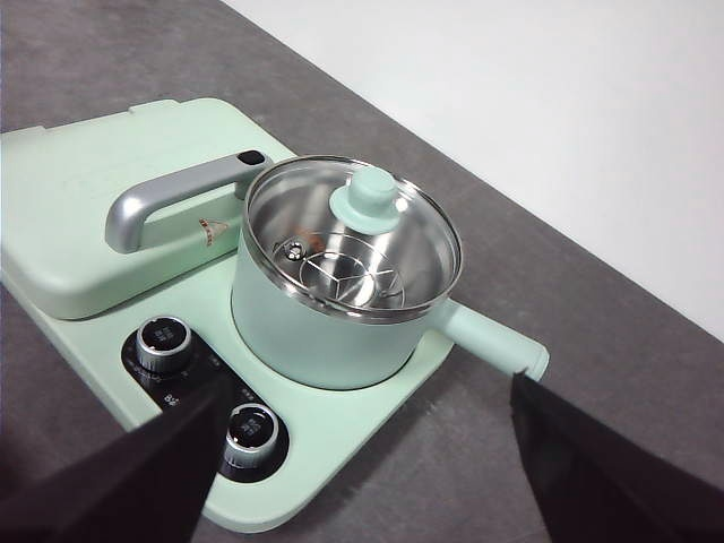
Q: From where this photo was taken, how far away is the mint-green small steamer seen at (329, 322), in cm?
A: 31.2 cm
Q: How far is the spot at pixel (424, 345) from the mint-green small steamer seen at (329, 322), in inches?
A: 5.1 in
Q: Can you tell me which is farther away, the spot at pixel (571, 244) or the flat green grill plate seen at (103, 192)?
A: the spot at pixel (571, 244)
